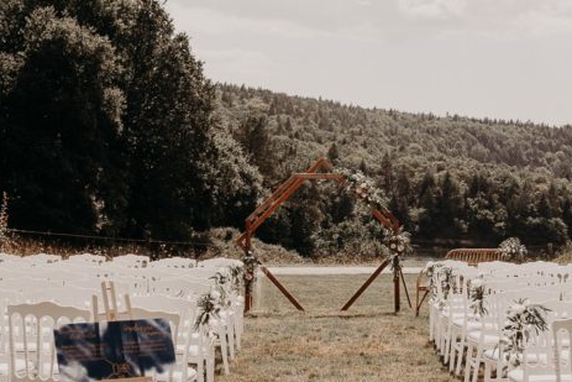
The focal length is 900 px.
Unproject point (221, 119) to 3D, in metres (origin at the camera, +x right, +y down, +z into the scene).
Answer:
(-3.75, -4.19, 52.85)

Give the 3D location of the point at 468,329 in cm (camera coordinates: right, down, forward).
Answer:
(211, 160, 1032)

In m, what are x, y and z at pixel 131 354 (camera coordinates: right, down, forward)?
(-0.98, 1.04, 5.75)

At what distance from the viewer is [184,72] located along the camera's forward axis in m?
43.6

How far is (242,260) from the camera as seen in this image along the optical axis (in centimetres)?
1758

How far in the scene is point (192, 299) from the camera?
920 cm

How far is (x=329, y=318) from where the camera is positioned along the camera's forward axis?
16597 millimetres

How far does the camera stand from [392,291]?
23.3 m

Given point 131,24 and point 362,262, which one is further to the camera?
point 131,24

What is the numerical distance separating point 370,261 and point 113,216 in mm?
12280

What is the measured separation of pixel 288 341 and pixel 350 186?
21.4 feet

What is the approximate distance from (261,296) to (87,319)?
14.0 m

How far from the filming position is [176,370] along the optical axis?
683cm

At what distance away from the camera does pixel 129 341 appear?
5763 mm

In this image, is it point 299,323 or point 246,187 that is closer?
point 299,323

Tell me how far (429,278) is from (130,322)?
34.8ft

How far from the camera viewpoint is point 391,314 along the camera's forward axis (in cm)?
1749

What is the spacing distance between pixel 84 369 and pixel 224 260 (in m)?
8.65

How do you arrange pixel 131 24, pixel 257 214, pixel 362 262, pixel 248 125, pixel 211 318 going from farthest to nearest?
pixel 248 125, pixel 131 24, pixel 362 262, pixel 257 214, pixel 211 318

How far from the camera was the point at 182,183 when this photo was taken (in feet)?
142

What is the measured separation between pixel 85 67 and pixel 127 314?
107 feet

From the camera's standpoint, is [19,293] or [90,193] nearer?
[19,293]

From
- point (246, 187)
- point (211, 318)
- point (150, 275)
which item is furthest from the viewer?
point (246, 187)
